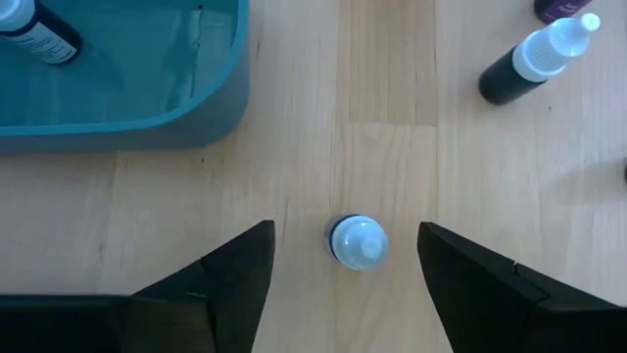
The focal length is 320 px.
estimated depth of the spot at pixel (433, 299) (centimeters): 9
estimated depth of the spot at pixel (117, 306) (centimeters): 4
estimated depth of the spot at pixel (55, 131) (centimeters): 7
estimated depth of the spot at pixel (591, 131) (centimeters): 15
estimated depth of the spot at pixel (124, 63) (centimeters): 14
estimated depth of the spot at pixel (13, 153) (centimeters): 13
